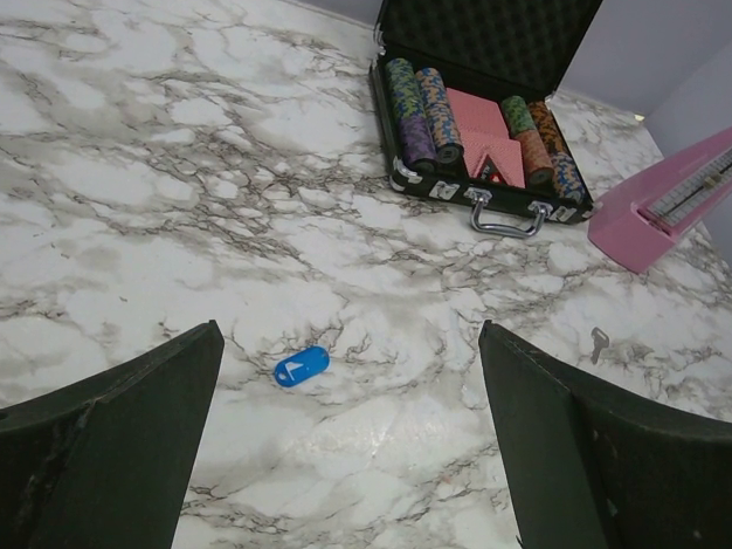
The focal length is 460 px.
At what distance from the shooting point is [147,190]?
0.398 m

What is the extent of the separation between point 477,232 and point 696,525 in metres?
0.501

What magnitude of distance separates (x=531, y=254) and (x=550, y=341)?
0.381ft

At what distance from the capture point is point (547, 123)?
0.656 meters

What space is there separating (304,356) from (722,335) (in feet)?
2.046

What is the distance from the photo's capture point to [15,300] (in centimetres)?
31.4

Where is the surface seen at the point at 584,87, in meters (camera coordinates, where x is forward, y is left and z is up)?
(0.861, -0.414, 0.355)

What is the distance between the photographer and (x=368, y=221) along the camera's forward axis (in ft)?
1.581

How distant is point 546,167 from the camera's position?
593mm

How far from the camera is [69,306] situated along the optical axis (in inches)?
12.84

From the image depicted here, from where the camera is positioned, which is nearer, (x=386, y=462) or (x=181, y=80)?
(x=386, y=462)

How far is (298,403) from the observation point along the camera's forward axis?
0.357 m

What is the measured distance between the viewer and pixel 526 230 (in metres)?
0.581

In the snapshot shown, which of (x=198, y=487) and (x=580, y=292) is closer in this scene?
(x=198, y=487)

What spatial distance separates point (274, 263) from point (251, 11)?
378 millimetres

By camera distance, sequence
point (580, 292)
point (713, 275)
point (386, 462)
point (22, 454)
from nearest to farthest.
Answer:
1. point (22, 454)
2. point (386, 462)
3. point (580, 292)
4. point (713, 275)

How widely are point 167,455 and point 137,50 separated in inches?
19.46

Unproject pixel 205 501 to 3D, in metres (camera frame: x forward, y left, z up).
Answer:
(0.299, 0.106, -0.150)

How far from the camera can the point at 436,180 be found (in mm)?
501

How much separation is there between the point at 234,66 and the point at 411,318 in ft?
1.147

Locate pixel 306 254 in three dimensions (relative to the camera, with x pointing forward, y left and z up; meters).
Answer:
(0.430, 0.055, 0.019)

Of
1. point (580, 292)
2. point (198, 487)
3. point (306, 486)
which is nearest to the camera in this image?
point (198, 487)
